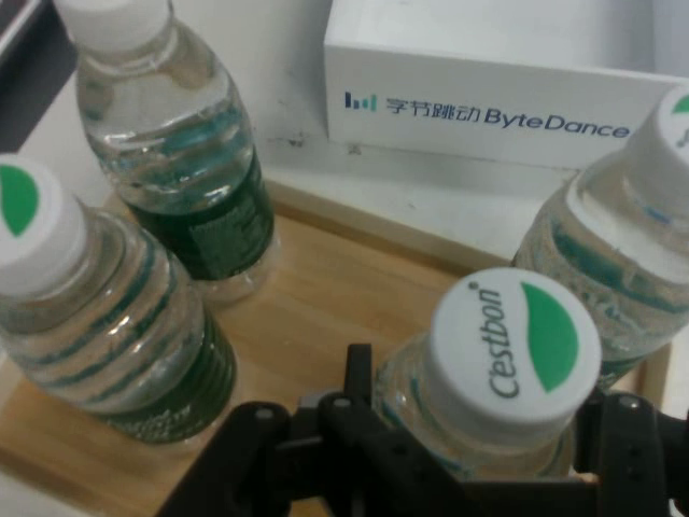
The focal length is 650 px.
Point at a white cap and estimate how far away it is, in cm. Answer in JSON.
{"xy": [41, 215], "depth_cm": 15.4}
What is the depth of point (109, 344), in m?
0.188
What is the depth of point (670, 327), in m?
0.201
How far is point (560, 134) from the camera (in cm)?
35.3
